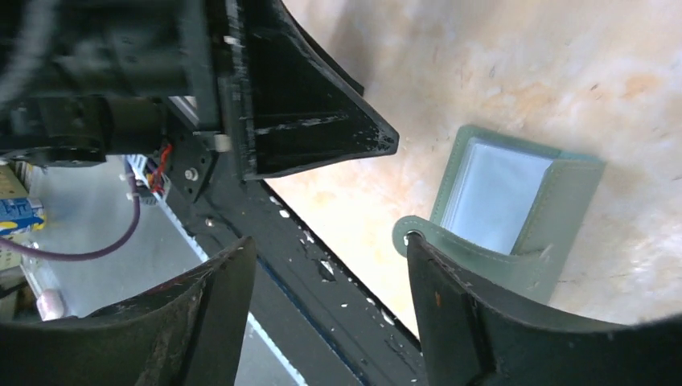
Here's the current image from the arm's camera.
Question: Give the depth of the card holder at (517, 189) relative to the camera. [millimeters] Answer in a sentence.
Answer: The camera is 204 millimetres from the card holder at (517, 189).

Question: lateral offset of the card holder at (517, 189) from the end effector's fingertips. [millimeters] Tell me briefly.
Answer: Approximately 108 millimetres to the right.

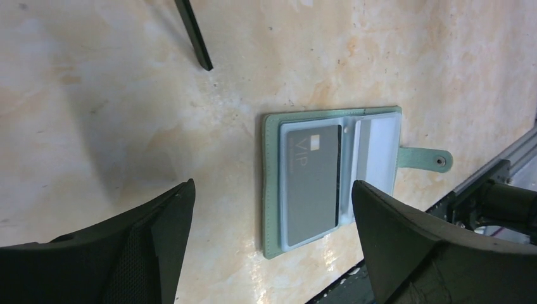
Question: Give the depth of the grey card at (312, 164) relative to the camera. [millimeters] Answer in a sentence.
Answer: The camera is 200 millimetres from the grey card at (312, 164).

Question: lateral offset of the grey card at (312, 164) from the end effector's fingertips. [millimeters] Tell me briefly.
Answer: Approximately 29 millimetres to the right.

